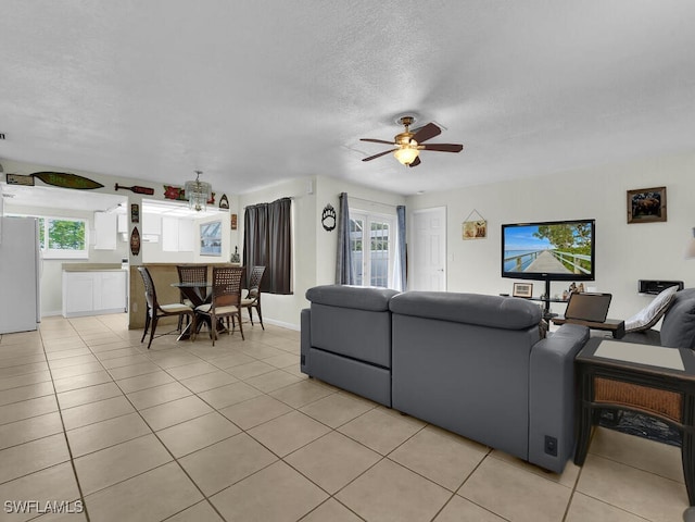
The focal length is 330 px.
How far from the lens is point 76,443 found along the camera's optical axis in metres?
1.92

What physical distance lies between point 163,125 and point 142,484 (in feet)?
9.56

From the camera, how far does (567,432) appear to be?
1632 millimetres

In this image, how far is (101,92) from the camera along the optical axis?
8.27ft

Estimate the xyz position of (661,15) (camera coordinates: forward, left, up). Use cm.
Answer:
(173, -163, 127)

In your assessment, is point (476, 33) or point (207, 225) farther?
point (207, 225)

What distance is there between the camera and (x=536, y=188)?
5.04 metres

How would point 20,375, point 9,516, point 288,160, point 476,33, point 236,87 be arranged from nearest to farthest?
point 9,516, point 476,33, point 236,87, point 20,375, point 288,160

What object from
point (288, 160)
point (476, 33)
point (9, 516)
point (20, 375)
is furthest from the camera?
point (288, 160)

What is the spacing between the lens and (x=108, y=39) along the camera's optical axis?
1.92 metres

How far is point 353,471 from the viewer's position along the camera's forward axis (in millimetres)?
1676

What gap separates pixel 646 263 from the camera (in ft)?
13.7

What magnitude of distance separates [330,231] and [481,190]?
2.66 meters

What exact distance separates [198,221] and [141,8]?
7.68m

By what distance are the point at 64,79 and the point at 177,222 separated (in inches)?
264

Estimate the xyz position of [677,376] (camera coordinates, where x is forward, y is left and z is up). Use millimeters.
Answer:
(1415, -1395, -490)

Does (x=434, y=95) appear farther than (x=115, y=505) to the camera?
Yes

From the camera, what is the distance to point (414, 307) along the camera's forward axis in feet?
6.79

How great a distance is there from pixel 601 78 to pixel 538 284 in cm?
328

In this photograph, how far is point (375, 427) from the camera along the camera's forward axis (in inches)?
82.7

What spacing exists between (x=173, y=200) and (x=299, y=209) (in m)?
2.25

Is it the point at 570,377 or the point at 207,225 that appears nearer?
the point at 570,377

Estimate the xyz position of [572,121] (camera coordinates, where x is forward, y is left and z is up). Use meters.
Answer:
(3.09, -2.08, 1.29)
